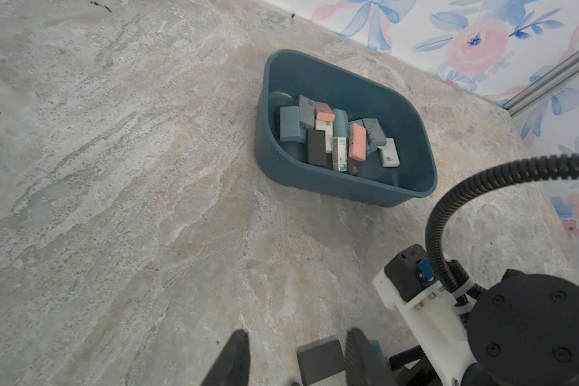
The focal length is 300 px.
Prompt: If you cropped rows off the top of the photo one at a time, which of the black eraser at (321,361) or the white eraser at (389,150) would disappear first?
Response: The white eraser

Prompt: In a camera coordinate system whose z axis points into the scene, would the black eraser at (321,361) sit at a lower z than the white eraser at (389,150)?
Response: Yes

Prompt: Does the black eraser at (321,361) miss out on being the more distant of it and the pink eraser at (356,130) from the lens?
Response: Yes

